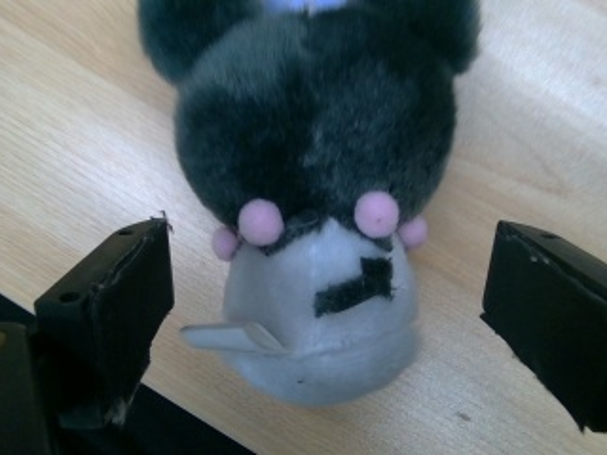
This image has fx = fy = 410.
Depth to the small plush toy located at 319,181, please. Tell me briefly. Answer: The small plush toy located at 319,181 appears at a camera distance of 9.1cm.
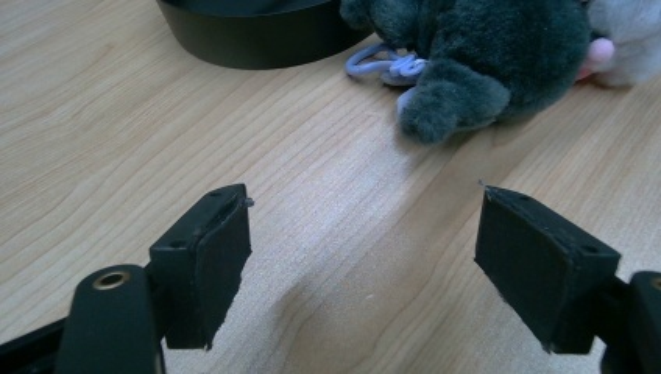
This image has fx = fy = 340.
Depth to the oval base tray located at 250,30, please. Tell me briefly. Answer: The oval base tray located at 250,30 appears at a camera distance of 16.8cm.
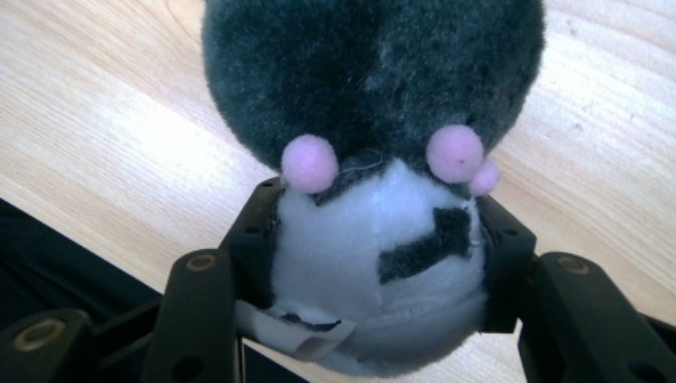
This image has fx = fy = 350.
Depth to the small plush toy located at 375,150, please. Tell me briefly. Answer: The small plush toy located at 375,150 appears at a camera distance of 6.7cm.
